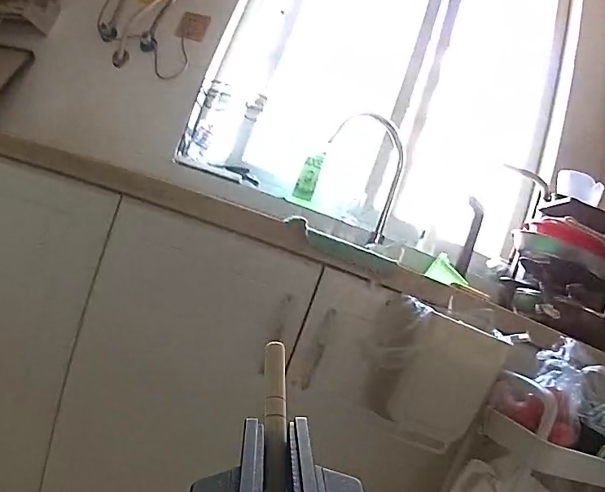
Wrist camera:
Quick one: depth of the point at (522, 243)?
126.9 centimetres
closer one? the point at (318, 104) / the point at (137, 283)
The point at (137, 283)
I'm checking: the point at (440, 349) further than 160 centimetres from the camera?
No
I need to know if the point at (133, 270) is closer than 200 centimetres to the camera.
Yes
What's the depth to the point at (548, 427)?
61.8 centimetres
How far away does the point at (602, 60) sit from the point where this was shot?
150.5 centimetres
